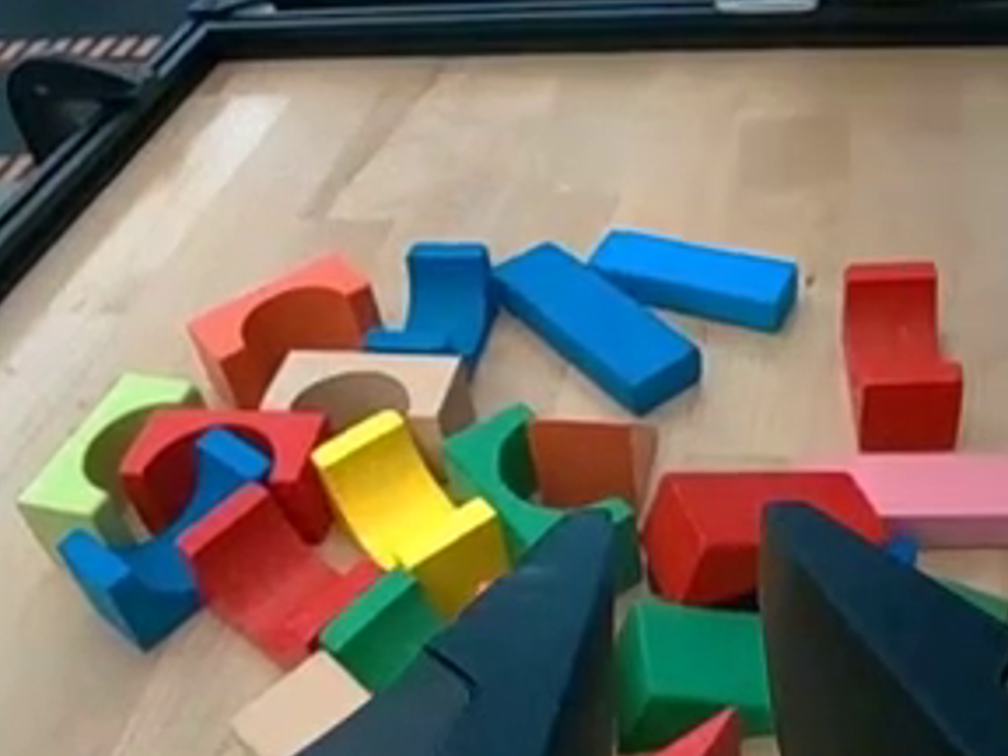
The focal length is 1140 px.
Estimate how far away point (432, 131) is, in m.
0.549
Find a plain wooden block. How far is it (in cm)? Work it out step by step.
Position in the image: (295, 705)
Edges: (248, 747), (346, 673)
Apparent span = √((346 − 248)² + (747 − 673)²) = 123 px
Real span ≈ 2.8 cm
Depth = focal length × real span / apparent span = 1140 × 2.8 / 123 = 26.0 cm
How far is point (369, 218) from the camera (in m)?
0.497
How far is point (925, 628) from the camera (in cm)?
7.7
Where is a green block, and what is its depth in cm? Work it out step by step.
Position in the image: (386, 624)
Edges: (345, 667), (419, 593)
Apparent span = √((419 − 345)² + (667 − 593)²) = 105 px
Real span ≈ 2.7 cm
Depth = focal length × real span / apparent span = 1140 × 2.7 / 105 = 29.3 cm
